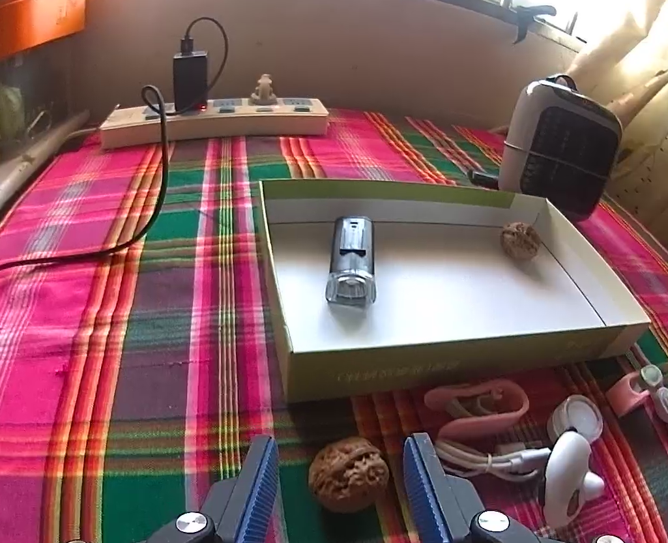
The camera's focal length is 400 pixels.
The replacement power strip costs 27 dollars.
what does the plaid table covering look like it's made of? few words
woven fabric

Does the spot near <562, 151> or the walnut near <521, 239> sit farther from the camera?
the spot near <562, 151>

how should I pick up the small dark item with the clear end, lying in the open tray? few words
grip gently around the body

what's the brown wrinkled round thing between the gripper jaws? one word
walnut

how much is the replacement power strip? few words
27 dollars

